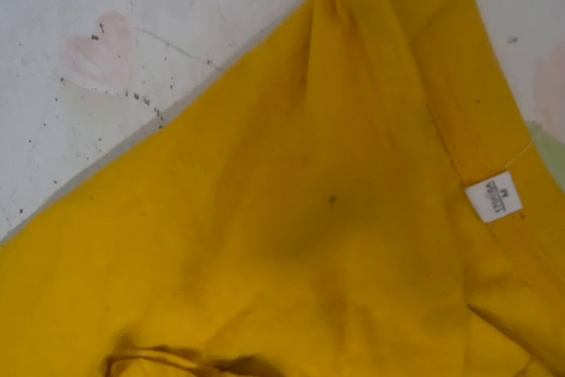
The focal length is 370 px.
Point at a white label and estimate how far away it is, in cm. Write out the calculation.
Pixel: (494, 201)
Opposite edges: (473, 207), (516, 189)
Span in the image = √((516 - 473)² + (207 - 189)²) = 47 px
True span ≈ 1.6 cm
Depth = focal length × true span / span in the image = 370 × 1.6 / 47 = 12.6 cm
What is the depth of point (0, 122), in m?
0.182
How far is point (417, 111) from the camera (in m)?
0.124
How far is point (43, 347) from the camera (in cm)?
18.1
